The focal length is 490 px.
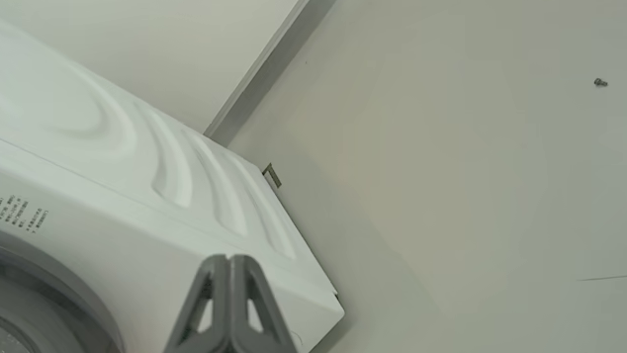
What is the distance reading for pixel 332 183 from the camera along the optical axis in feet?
2.840

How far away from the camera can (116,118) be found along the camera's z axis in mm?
674

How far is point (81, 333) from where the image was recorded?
437 millimetres

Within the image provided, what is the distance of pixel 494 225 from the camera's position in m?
0.611

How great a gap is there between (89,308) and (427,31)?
0.701 metres

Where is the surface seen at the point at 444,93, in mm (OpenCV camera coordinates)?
(182, -117, 788)

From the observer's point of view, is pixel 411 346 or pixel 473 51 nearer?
pixel 411 346

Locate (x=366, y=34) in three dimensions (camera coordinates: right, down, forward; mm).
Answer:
(91, -267, 1022)

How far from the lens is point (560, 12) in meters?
0.714

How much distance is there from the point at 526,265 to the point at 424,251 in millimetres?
129

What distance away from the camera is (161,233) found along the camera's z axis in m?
0.480

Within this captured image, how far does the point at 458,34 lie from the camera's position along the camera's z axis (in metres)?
0.835

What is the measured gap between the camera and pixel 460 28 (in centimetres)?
83.9

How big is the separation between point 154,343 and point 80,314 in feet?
0.435

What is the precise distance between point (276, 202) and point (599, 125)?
19.45 inches

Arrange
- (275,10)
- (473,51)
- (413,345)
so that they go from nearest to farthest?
(413,345) → (473,51) → (275,10)

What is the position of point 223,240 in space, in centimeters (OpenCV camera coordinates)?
(-10.8, 7.4, 56.9)

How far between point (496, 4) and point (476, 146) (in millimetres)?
240

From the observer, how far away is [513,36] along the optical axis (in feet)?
2.463

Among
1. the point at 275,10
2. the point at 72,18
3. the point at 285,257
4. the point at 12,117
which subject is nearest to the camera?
the point at 12,117

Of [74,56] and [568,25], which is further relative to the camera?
[74,56]

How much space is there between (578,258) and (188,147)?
55.7 centimetres

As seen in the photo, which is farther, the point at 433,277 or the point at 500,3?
the point at 500,3
